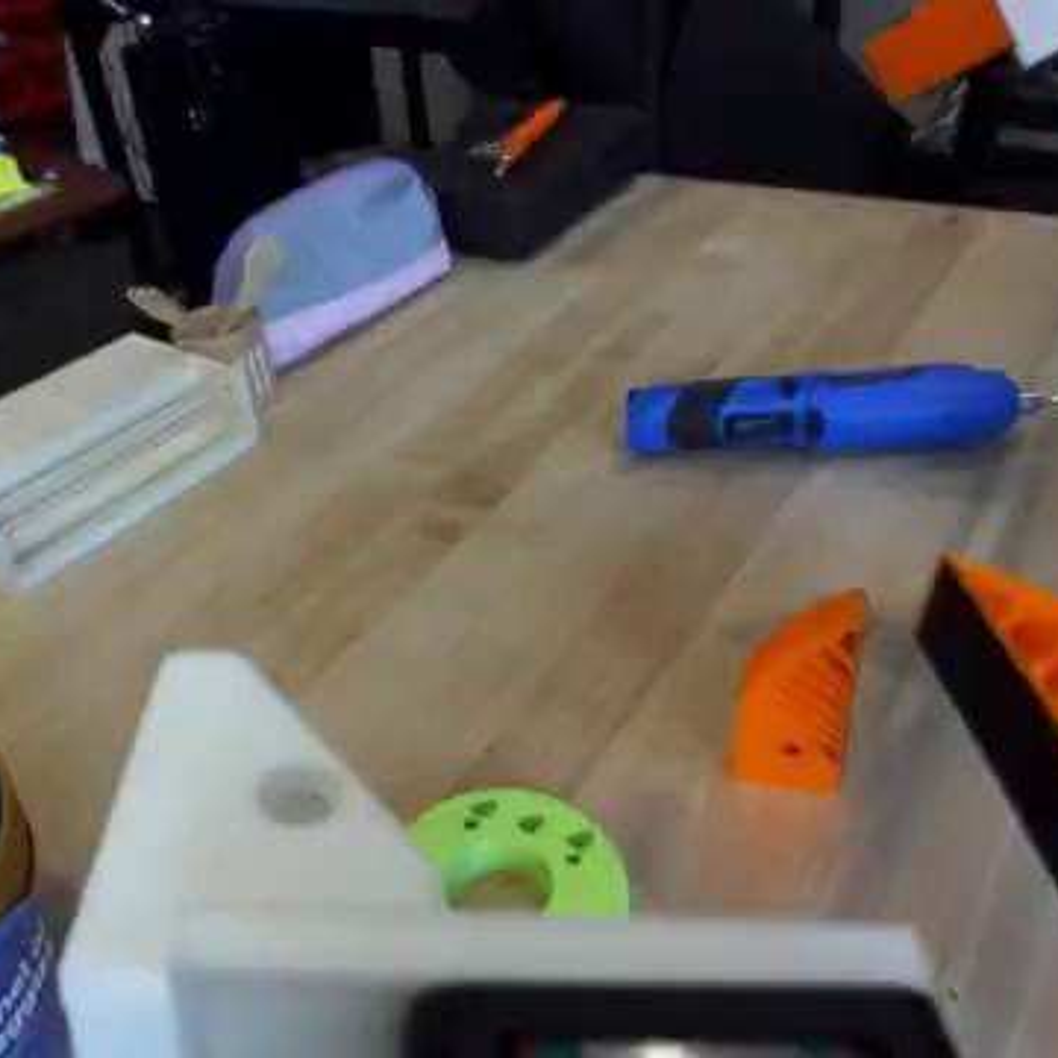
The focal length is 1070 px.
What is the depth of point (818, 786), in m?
0.41
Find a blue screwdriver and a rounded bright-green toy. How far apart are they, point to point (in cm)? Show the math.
Blue screwdriver: at (933, 407), depth ≈ 56.0 cm
Rounded bright-green toy: at (495, 833), depth ≈ 39.3 cm
Offset in the image plane ≈ 29.7 cm
Depth offset = 56.0 - 39.3 = 16.7 cm
Distance = sqrt(offset in the image plane^2 + depth offset^2) = sqrt(29.7^2 + 16.7^2) = 34.1 cm
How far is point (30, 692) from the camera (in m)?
0.51
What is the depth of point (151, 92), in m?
2.31
